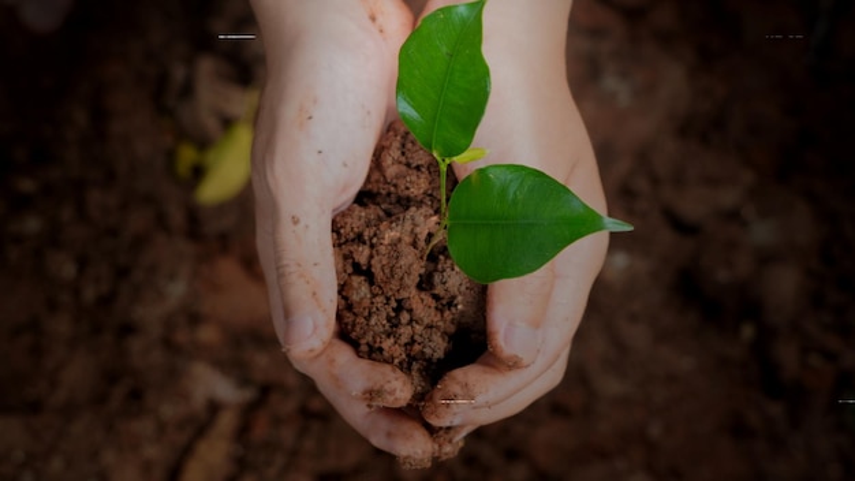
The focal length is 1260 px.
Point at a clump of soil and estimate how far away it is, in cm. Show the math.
Pixel: (402, 271)
Edge pixels: (388, 129), (424, 396)
Apparent span = √((424 − 388)² + (396 − 129)²) = 269 px
Real span ≈ 11.3 cm
Distance = focal length × real span / apparent span = 1260 × 11.3 / 269 = 52.9 cm
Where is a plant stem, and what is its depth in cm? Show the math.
Pixel: (441, 205)
Edge pixels: (426, 257), (445, 159)
Apparent span = √((445 − 426)² + (257 − 159)²) = 100 px
Real span ≈ 4.1 cm
Distance = focal length × real span / apparent span = 1260 × 4.1 / 100 = 51.7 cm
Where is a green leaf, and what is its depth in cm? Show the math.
Pixel: (515, 222)
Edge pixels: (448, 228), (631, 226)
Apparent span = √((631 − 448)² + (228 − 226)²) = 183 px
Real span ≈ 6.7 cm
Distance = focal length × real span / apparent span = 1260 × 6.7 / 183 = 46.1 cm
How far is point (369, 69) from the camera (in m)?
0.561
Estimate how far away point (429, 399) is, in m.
0.517
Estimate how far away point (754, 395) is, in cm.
75.6
